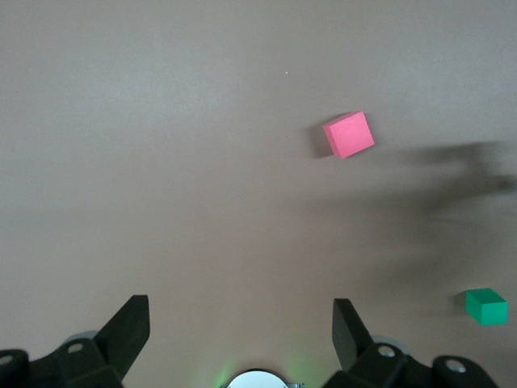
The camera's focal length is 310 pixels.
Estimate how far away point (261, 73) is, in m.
0.551
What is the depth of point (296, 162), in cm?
58.9
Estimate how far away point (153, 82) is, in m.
0.557
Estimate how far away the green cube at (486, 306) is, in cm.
62.8
